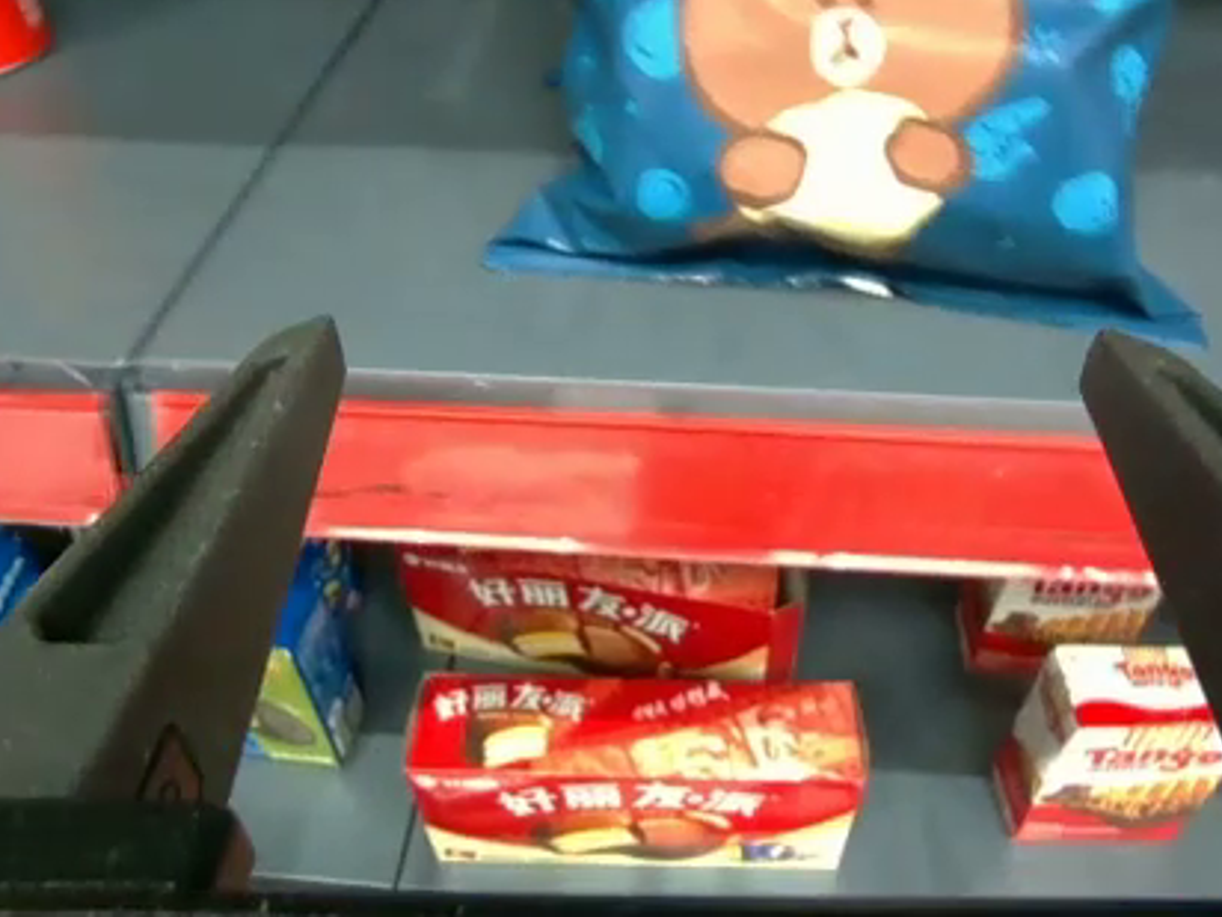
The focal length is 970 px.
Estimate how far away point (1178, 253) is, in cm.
31.4
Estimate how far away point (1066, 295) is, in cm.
29.2
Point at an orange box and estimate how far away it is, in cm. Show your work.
Location: (567, 770)
Edges: (407, 767), (864, 777)
Apparent size = sqrt((864 - 407)^2 + (777 - 767)^2) = 457 px
Actual size ≈ 23.9 cm
Depth = focal length * actual size / apparent size = 970 * 23.9 / 457 = 50.7 cm
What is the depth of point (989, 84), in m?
0.28
